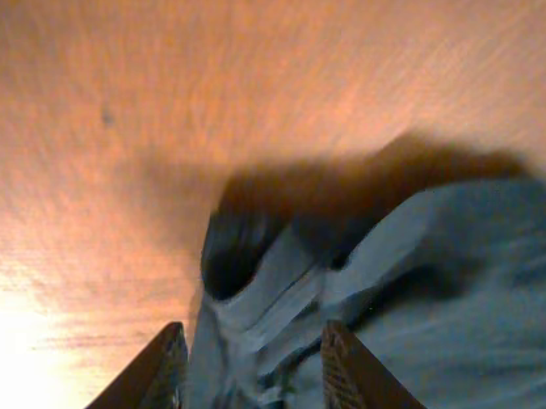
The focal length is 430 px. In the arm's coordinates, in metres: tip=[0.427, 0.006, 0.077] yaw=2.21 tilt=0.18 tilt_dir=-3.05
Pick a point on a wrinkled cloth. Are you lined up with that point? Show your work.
Wrinkled cloth: at (503, 298)
Going straight down, the gripper lands at: (238, 211)
Error right in the picture ≈ 0.122 m
Error up in the picture ≈ -0.043 m
Picture right, in the arm's axes = (cos(yaw), sin(yaw)) = (cos(2.21), sin(2.21)) = (-0.597, 0.803)
Picture up, in the arm's axes = (-sin(yaw), cos(yaw)) = (-0.803, -0.597)
Move = error right × picture right + error up × picture up = 0.122 × (-0.597, 0.803) + (-0.043) × (-0.803, -0.597) = (-0.038, 0.124) m
New position = tip + move = (0.427, 0.006) + (-0.038, 0.124) = (0.389, 0.130) m
Distance to move = √((-0.038)² + 0.124²) = 0.130 m
Lined up (within 0.02 m)? 0.130 ≥ 0.02, so no
